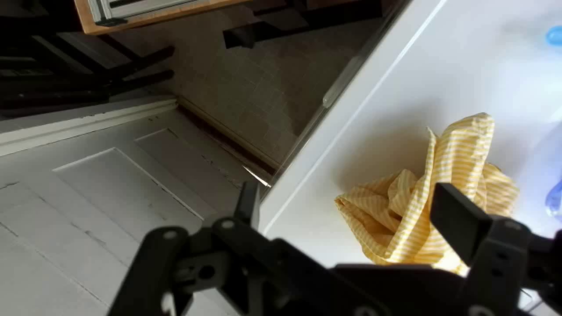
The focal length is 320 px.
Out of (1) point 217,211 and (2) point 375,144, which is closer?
(2) point 375,144

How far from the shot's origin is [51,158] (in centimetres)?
88.7

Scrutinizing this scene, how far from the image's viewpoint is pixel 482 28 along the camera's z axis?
1.014 feet

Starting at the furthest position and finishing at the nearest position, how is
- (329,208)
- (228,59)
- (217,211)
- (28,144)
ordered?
(228,59), (217,211), (28,144), (329,208)

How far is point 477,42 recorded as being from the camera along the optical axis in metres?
0.313

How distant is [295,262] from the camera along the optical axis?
89 mm

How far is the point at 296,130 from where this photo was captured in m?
1.413

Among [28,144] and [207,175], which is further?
[207,175]

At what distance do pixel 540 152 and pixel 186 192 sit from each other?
991 millimetres

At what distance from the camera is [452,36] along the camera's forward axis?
1.036 feet

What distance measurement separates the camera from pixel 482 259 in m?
0.090

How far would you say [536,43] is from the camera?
30.4cm

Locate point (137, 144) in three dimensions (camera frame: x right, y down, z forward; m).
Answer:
(-0.529, -0.053, 1.166)

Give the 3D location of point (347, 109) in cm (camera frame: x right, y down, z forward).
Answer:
(7.1, -5.6, 35.5)

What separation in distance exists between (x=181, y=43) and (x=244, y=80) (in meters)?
0.321

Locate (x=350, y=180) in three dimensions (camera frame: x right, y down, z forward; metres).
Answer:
(0.078, 0.025, 0.380)

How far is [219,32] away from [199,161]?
1.796 feet

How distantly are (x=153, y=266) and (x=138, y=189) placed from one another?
0.987 meters

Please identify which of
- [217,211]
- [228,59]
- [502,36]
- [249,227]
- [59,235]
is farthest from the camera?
[228,59]

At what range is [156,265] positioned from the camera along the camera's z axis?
9.3cm

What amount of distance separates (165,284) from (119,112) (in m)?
1.249

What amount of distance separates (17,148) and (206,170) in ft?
1.966

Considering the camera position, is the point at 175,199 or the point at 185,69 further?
the point at 185,69
